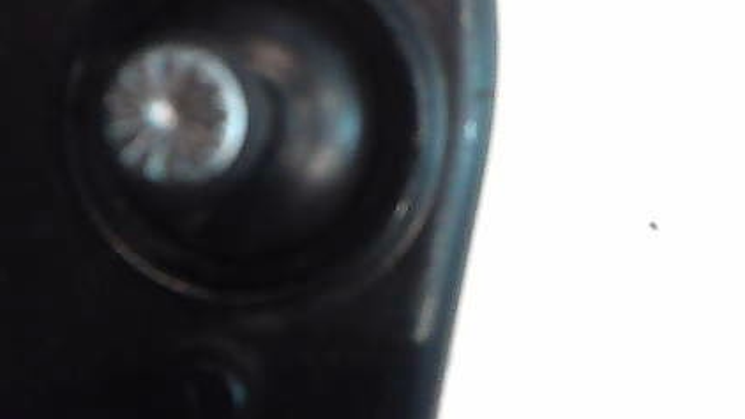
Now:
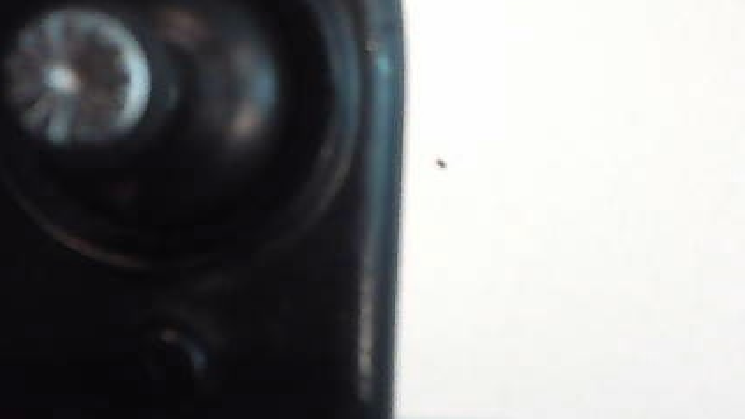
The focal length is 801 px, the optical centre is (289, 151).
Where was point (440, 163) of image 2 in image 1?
[647, 227]
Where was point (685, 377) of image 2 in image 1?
out of view
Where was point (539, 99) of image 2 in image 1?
out of view
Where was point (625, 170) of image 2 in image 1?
out of view
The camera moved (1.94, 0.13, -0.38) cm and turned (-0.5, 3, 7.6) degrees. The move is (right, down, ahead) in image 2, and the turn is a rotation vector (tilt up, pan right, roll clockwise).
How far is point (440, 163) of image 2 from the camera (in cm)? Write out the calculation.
Same point in image 1: (647, 227)
Lens distortion: small
Corrected for the turn = (647, 227) rotated by (0.5, -3, -7.6) degrees = (604, 174)
Shift in x = 604 − 440 = 164 px
Pixels from centre = 604 − 289 = 315 px
Depth = (focal length × move right − pixels from centre × move ahead) ÷ shift = (801 × 1.94 − 315 × (-0.38)) ÷ 164 = (1553.94 − (-119.7)) ÷ 164 = 1673.64 ÷ 164 = 10.2 cm
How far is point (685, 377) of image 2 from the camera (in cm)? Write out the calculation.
Same point in image 1: out of view, so can't triangulate
Depth by eye ≈ 10.7 cm
